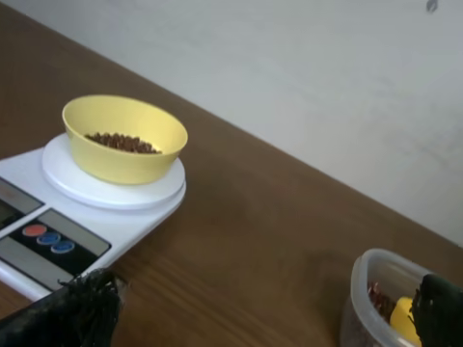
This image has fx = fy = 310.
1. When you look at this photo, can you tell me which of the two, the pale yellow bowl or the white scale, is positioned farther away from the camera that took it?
pale yellow bowl
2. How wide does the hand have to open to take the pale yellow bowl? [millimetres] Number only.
112
